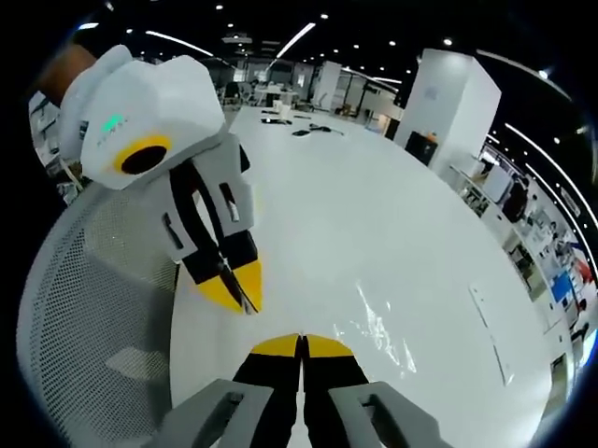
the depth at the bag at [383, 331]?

0.24 meters

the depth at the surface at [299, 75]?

4.33 meters

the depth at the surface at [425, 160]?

1.92 meters

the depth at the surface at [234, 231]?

0.13 meters

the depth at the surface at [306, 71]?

4.23 meters

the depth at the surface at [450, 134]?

1.58 meters

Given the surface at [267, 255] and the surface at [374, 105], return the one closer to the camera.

the surface at [267, 255]

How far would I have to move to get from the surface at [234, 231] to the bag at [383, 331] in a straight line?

0.24 meters

